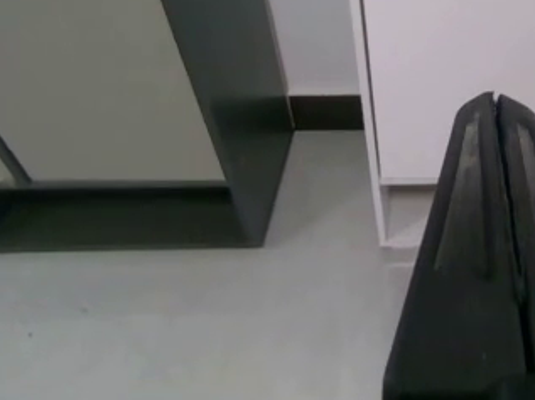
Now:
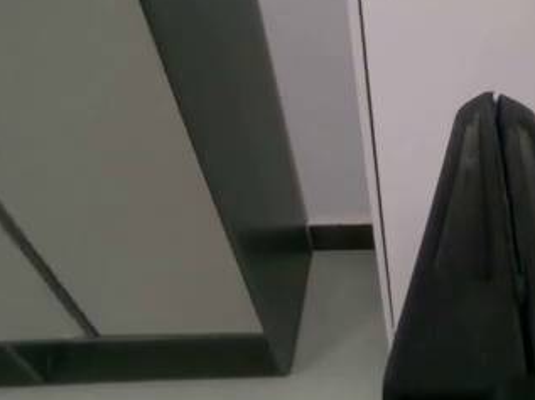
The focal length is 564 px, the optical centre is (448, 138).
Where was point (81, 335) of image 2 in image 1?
[10, 179]
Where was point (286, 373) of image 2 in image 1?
[259, 244]
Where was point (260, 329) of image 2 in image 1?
[223, 171]
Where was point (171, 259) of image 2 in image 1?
[105, 48]
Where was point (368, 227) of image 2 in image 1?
[358, 98]
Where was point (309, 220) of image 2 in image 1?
[290, 89]
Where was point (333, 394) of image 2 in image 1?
[313, 267]
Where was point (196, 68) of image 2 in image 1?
out of view
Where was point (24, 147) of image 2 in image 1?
out of view
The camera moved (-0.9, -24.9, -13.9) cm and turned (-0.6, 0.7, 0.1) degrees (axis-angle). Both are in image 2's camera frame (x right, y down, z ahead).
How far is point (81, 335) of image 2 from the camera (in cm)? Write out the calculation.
Match in image 1: (10, 179)
Lens distortion: small
Without the rotation = (10, 179) rotated by (0.6, -0.7, -0.1) degrees = (-1, 174)
Parallax in y = 174 - 335 = -161 px
Pixels from centre = 174 - 138 = 36 px
Depth = (focal length · move down - pixels from centre · move ahead) / parallax = (564 · (-24.9) - 36 · (-13.9)) / (-161) = (-14043.6 - (-500.4)) / (-161) = -13543.2 / (-161) = 84.1 cm
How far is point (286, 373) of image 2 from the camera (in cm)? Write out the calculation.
Match in image 1: (259, 244)
Lens distortion: small
Without the rotation = (259, 244) rotated by (0.6, -0.7, -0.1) degrees = (252, 239)
Parallax in y = 239 - 373 = -134 px
Pixels from centre = 239 - 138 = 101 px
Depth = (focal length · move down - pixels from centre · move ahead) / parallax = (564 · (-24.9) - 101 · (-13.9)) / (-134) = (-14043.6 - (-1403.9)) / (-134) = -12639.7 / (-134) = 94.3 cm
